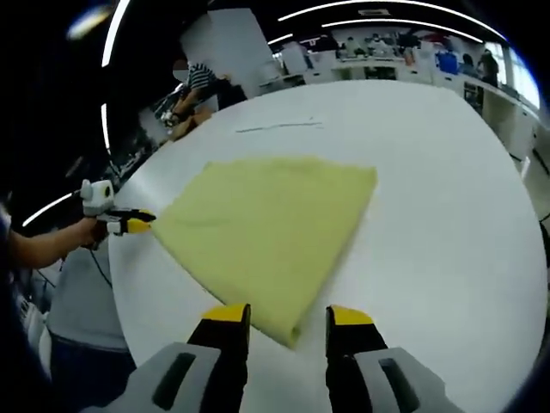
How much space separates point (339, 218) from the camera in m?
0.179

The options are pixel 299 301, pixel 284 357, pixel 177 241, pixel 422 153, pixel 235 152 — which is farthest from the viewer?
pixel 235 152

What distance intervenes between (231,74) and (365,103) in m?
2.583

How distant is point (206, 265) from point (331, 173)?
0.196 metres

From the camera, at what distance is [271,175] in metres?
0.270

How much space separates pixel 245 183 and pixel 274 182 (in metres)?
0.056

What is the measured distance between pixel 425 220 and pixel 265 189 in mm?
205

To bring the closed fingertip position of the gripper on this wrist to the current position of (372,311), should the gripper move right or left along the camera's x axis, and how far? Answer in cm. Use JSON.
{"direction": "right", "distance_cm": 5.6}

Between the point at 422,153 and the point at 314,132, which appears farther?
the point at 314,132

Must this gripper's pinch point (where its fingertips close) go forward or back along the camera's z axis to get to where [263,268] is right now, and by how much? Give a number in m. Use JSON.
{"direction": "forward", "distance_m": 0.045}

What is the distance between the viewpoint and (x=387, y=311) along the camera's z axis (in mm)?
110

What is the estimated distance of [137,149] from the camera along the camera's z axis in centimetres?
358.5

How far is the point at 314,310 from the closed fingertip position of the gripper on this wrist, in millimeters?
20

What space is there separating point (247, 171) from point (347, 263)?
0.236 meters

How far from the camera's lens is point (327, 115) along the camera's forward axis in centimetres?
38.1

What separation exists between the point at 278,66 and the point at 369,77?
9.260 ft

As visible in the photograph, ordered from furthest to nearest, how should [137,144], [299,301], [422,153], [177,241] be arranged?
[137,144], [177,241], [422,153], [299,301]

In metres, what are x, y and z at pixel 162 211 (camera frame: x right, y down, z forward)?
(-0.279, -0.023, 0.354)

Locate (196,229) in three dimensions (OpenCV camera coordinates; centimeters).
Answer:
(-13.3, 1.2, 25.5)

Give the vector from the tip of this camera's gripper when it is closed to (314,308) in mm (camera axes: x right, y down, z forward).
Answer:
(13, 14, 5)

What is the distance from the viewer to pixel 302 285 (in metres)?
0.149

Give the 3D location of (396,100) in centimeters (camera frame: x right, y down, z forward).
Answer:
(32.0, -34.3, 35.9)

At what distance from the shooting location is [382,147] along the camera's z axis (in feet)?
0.772

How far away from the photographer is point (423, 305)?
0.325ft

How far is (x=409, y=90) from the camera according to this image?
404 millimetres

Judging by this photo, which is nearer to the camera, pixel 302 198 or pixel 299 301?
pixel 299 301

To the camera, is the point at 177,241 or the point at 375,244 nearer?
the point at 375,244
